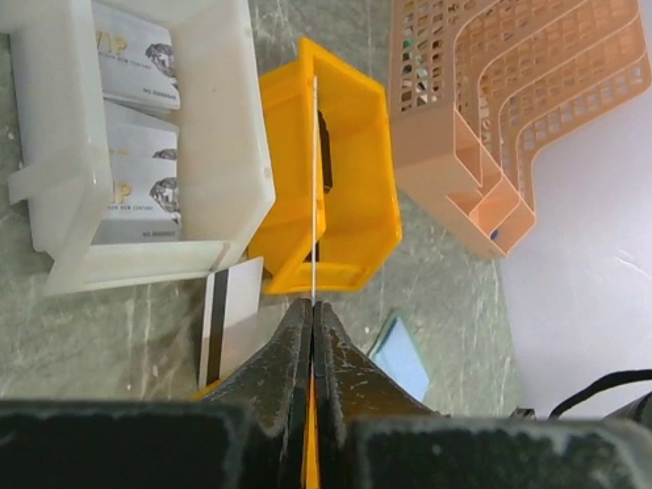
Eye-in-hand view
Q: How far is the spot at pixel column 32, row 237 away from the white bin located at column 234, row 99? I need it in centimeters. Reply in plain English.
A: In the real scene, the spot at pixel column 32, row 237 and the white bin located at column 234, row 99 are separated by 13.8 centimetres, point to point.
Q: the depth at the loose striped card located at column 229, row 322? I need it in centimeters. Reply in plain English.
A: From the viewpoint of this photo, the loose striped card located at column 229, row 322 is 34.4 centimetres away.
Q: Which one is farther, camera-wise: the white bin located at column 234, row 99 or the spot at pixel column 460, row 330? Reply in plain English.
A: Given the white bin located at column 234, row 99 and the spot at pixel column 460, row 330, the farther one from the lens is the spot at pixel column 460, row 330.
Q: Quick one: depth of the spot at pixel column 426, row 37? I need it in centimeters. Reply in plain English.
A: The spot at pixel column 426, row 37 is at a depth of 64.0 centimetres.
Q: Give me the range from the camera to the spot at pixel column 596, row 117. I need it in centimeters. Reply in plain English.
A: Along the camera's viewing axis, the spot at pixel column 596, row 117 is 81.7 centimetres out.
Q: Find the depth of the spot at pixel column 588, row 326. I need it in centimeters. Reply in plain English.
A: As far as I can tell, the spot at pixel column 588, row 326 is 88.4 centimetres from the camera.
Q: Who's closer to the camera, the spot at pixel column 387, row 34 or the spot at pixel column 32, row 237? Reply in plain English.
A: Of the spot at pixel column 387, row 34 and the spot at pixel column 32, row 237, the lower depth value goes to the spot at pixel column 32, row 237.
